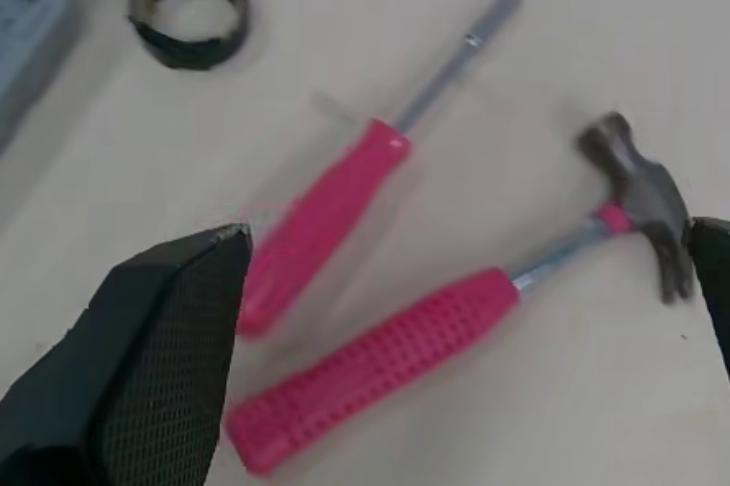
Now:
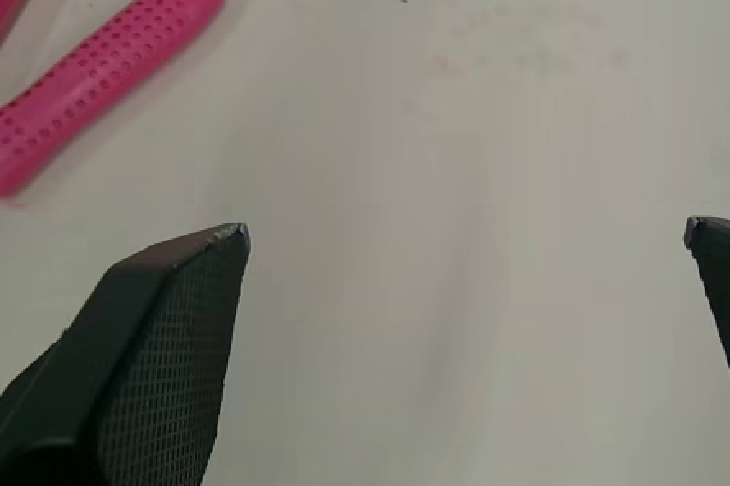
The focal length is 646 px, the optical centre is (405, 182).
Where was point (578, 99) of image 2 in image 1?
out of view
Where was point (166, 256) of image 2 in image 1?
on the gripper
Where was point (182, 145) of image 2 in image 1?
[437, 451]
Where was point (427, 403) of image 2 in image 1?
out of view
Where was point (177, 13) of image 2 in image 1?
[474, 323]
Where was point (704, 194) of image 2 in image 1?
out of view
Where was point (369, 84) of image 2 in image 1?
[633, 428]
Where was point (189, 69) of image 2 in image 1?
[461, 367]
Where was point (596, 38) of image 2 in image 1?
out of view
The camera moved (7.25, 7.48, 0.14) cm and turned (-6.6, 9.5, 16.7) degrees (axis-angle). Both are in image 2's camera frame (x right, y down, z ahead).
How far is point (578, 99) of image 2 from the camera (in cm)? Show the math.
Match in image 1: out of view, so can't triangulate
Estimated depth ≈ 26.2 cm
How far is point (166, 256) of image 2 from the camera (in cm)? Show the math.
Match in image 1: it moves with the camera, so can't triangulate
Estimated depth ≈ 7.8 cm
